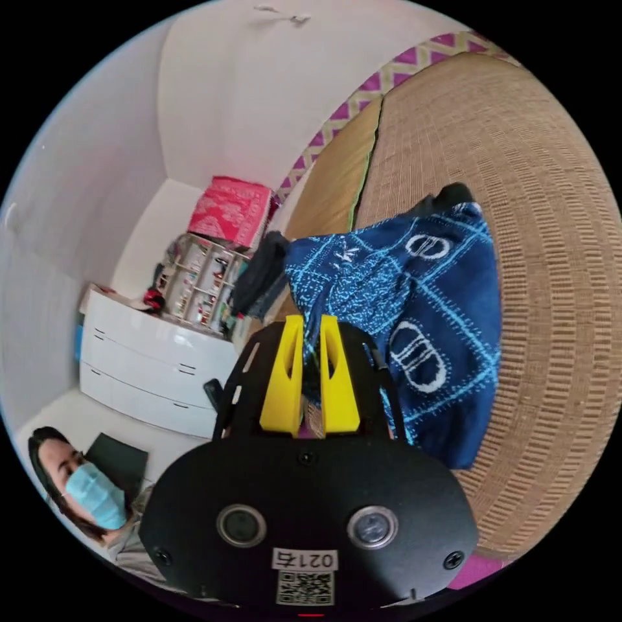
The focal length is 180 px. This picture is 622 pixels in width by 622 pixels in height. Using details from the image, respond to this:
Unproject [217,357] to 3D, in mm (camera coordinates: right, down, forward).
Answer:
(-1113, 483, 1928)

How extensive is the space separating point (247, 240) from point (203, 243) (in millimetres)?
670

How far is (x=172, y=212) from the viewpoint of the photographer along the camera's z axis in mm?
2006

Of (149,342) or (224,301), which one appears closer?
(149,342)

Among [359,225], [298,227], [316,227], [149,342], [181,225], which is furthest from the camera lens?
[181,225]

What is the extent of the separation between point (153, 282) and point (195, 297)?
0.64 metres

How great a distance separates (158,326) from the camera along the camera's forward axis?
1.57 meters

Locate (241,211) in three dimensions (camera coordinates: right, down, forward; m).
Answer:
(-0.935, -1.364, 2.079)

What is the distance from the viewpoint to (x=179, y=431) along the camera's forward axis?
67.89 inches

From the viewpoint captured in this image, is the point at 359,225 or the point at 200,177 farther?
the point at 200,177

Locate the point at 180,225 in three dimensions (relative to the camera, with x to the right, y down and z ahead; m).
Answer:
(-1.952, -1.328, 2.084)

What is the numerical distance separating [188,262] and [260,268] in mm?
2119

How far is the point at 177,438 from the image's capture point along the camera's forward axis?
1.72m

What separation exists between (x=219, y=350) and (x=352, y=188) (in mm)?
2040

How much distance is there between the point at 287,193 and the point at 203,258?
145.2 cm

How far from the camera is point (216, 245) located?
219.0 cm

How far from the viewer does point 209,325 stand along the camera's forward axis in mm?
2270

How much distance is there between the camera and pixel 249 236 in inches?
84.53

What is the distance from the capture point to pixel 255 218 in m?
2.14

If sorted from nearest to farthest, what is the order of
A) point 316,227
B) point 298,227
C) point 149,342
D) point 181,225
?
point 316,227, point 298,227, point 149,342, point 181,225

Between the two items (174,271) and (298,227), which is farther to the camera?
(174,271)

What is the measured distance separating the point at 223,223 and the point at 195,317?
1315 mm

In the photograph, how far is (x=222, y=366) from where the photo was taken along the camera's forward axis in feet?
6.42
